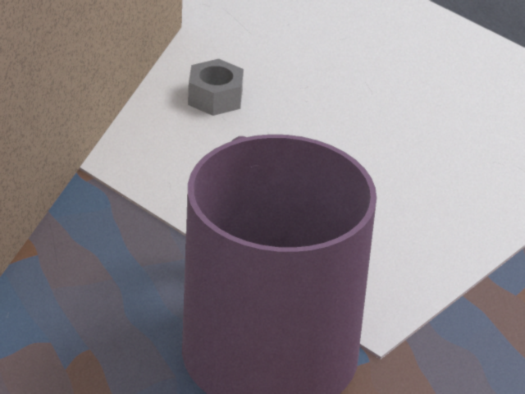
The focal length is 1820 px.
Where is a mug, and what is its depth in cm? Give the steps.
Location: (271, 291)
Edges: (185, 262), (368, 268)
Span in the image = sqrt((368 - 185)^2 + (268 - 262)^2) = 183 px
Real span: about 8.8 cm
Depth = focal length * real span / span in the image = 1820 * 8.8 / 183 = 87.5 cm
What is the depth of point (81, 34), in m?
0.996
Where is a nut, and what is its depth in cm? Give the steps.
Location: (216, 87)
Edges: (189, 85), (242, 88)
Span in the image = sqrt((242 - 189)^2 + (88 - 85)^2) = 53 px
Real span: about 3.2 cm
Depth = focal length * real span / span in the image = 1820 * 3.2 / 53 = 109.9 cm
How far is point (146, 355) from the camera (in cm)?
93.0
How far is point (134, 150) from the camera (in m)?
1.062
